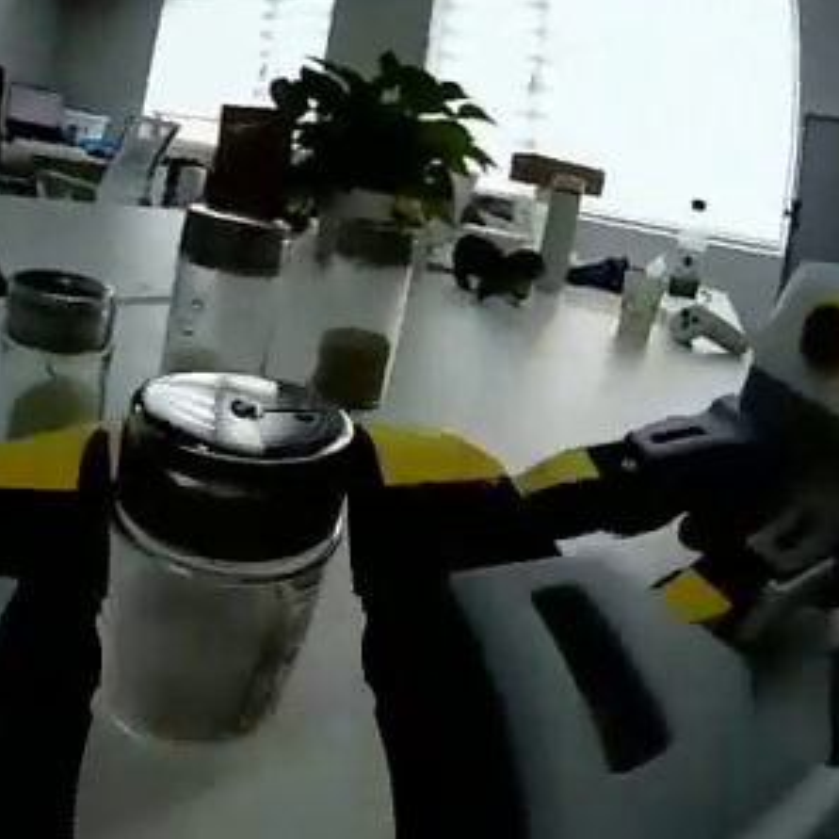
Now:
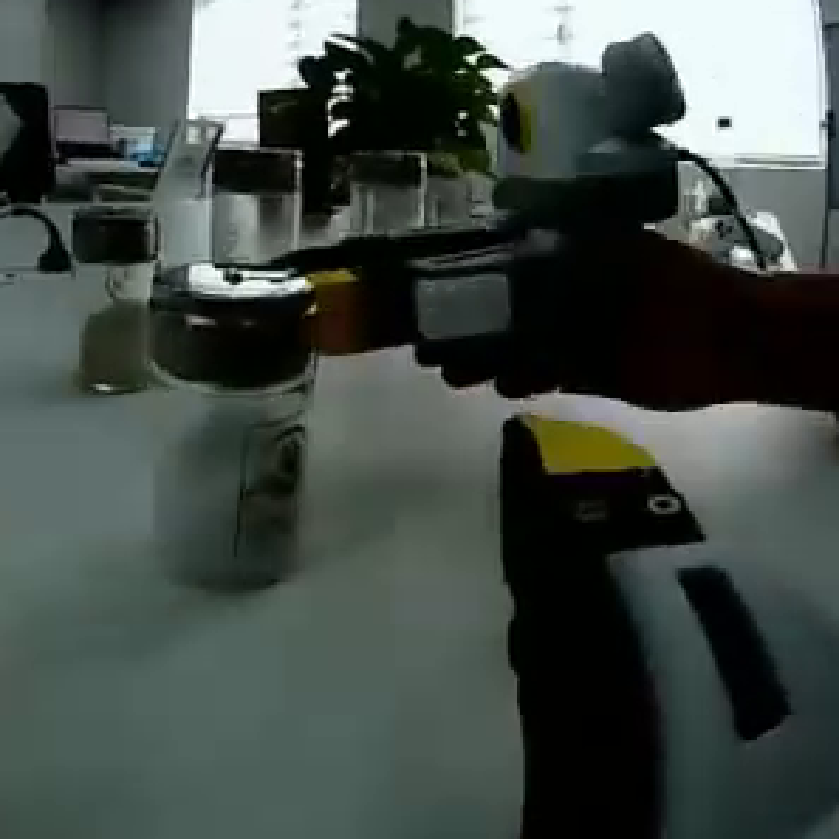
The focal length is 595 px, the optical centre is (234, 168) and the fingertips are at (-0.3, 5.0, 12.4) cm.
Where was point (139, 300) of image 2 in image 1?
[86, 385]
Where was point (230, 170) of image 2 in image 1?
[205, 246]
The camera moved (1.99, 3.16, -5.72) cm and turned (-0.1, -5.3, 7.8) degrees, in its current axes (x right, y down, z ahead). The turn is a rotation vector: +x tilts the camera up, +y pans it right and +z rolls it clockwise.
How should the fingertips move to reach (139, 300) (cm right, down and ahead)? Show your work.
Match in image 1: (86, 385)
Lens distortion: too large to triangulate
Depth ≈ 28.4 cm
Right of the camera ≈ -4.6 cm
Down from the camera ≈ 6.5 cm
Offset = (right, down, depth) - fingertips = (-4.6, 6.5, 28.4) - (-0.3, 5.0, 12.4) = (-4.3, 1.5, 16.0) cm
If I closed now, would that point be between the fingertips? no
